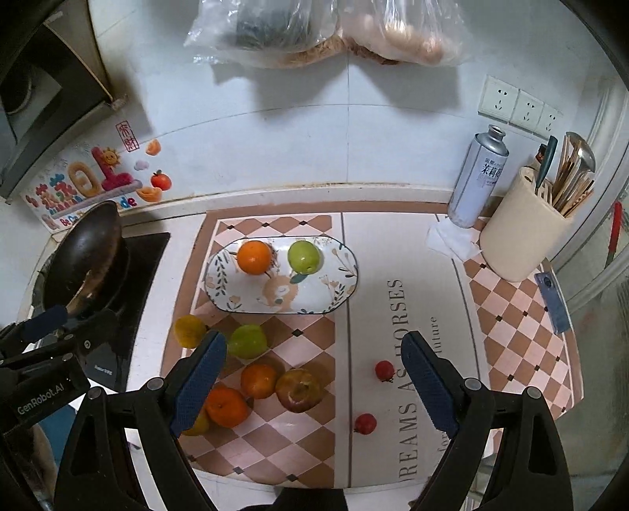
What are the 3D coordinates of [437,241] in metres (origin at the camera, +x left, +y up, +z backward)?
(-0.257, 0.053, -0.454)

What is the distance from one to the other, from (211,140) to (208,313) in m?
0.338

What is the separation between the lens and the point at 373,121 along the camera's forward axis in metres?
0.381

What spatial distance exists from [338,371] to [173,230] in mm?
506

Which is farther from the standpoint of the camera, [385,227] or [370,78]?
[385,227]

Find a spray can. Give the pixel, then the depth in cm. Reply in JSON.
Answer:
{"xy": [477, 177], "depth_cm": 37.0}

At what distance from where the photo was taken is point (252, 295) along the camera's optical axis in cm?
41.8

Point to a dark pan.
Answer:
(84, 255)

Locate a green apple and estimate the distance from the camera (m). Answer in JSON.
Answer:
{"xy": [303, 257], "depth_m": 0.400}

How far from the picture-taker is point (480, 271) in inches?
16.39

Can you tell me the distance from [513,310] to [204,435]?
60.9 centimetres

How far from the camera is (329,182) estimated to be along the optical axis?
510mm

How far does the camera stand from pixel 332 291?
0.411 meters

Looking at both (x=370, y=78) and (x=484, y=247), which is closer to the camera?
(x=370, y=78)

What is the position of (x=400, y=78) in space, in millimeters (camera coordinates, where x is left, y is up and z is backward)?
(-149, 320, -298)

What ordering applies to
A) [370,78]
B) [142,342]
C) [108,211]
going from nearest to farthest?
[370,78], [142,342], [108,211]

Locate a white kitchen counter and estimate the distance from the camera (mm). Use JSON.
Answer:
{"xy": [377, 198], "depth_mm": 530}

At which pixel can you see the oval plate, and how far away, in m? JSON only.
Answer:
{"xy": [251, 298], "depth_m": 0.413}

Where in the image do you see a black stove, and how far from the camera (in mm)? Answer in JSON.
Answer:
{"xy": [130, 282], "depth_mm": 455}

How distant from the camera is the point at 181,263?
1.575 feet

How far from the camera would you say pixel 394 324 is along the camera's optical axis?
37.8 centimetres

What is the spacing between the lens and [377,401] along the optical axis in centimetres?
31.3

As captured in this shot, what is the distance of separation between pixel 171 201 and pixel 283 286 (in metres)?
0.395
